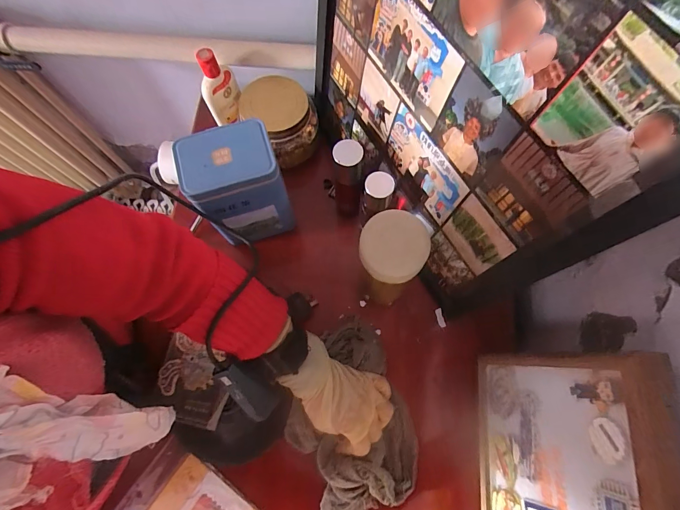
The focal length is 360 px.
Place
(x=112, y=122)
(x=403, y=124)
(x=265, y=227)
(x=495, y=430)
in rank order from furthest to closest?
(x=112, y=122) > (x=265, y=227) > (x=495, y=430) > (x=403, y=124)

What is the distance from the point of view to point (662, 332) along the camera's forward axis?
0.296 meters

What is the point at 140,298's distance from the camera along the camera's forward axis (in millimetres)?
273

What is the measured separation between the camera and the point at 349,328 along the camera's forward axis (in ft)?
1.548

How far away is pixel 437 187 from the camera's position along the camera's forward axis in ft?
1.243

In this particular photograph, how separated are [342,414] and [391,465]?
10.4cm

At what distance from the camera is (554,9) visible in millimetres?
203

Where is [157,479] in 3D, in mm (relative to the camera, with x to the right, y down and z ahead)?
(-228, 281, 443)

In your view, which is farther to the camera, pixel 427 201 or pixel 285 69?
pixel 285 69

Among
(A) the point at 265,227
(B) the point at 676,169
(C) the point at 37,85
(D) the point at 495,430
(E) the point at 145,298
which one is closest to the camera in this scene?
(B) the point at 676,169

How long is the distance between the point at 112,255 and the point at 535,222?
1.036 ft

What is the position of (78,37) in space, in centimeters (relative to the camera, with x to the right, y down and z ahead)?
(-40.1, -33.4, 54.5)

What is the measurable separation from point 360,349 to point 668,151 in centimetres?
35.1

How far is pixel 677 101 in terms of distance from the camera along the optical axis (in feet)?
0.566

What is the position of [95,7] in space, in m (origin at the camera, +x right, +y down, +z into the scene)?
(-0.383, -0.389, 0.557)

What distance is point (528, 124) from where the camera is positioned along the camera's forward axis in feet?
0.820

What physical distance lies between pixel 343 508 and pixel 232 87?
59.4 cm

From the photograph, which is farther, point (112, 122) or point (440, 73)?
point (112, 122)

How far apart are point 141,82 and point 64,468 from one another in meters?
0.683

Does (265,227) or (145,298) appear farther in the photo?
(265,227)

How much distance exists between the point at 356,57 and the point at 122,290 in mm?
343

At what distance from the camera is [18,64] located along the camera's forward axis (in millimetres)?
561

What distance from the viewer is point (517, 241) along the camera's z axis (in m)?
0.311
